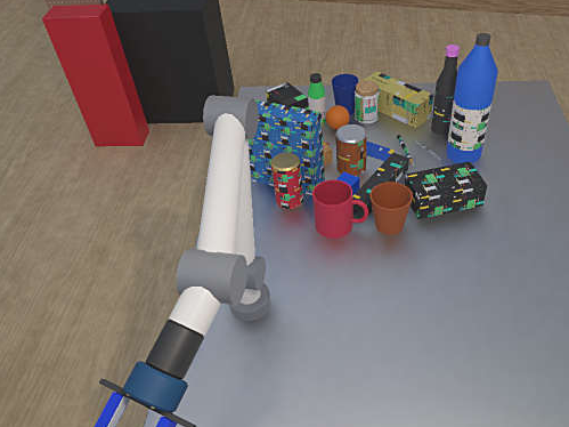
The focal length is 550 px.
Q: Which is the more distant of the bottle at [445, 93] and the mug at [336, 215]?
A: The bottle.
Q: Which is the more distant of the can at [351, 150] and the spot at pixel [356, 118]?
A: The spot at pixel [356, 118].
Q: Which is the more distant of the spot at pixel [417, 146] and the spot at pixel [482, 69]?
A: The spot at pixel [417, 146].
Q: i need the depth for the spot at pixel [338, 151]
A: Approximately 1.33 meters.
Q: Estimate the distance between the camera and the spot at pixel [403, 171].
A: Approximately 1.34 meters.
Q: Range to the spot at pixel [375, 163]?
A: Approximately 1.40 meters.
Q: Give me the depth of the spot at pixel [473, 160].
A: Approximately 1.36 meters.
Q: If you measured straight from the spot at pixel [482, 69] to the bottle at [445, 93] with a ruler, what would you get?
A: Approximately 0.18 meters.
